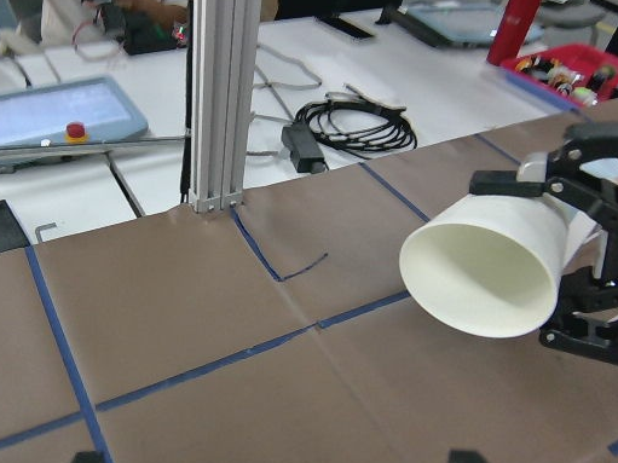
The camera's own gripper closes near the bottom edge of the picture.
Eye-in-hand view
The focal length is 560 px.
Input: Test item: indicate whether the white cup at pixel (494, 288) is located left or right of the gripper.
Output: right
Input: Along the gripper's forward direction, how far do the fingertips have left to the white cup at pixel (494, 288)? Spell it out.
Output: thirty-one centimetres
